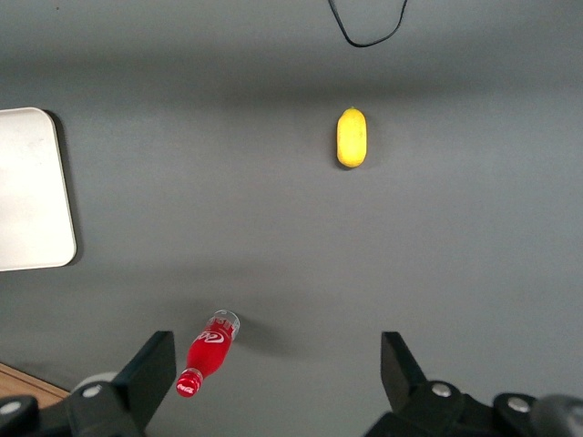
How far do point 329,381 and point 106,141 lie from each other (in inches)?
21.22

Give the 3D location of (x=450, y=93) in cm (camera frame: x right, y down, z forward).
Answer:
(23.1, -18.5, 54.7)

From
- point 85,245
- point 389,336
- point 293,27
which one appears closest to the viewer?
point 389,336

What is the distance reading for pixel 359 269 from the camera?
589 millimetres

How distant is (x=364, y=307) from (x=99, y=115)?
1.717 ft

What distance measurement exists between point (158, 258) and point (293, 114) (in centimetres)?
32.1

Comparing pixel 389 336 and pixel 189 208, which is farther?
pixel 189 208

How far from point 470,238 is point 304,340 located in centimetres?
31.6

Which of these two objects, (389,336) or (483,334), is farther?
(483,334)

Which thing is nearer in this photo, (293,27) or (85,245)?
(293,27)

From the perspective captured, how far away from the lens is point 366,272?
1.936 feet

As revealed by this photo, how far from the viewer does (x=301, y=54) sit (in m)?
0.546

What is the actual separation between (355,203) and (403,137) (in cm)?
12.5

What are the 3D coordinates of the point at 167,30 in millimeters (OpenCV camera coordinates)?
(-195, -279, 546)

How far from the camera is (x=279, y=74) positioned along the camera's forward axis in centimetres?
55.1

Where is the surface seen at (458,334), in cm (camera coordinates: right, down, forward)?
(26.7, 19.7, 60.2)

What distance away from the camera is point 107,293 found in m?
0.609

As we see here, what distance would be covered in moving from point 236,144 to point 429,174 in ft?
1.001

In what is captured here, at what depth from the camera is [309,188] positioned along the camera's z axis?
22.57 inches

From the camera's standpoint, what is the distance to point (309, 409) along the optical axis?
62.7cm

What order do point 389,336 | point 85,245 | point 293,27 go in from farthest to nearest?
1. point 85,245
2. point 293,27
3. point 389,336

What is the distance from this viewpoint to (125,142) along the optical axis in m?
0.574

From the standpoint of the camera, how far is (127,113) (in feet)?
1.860
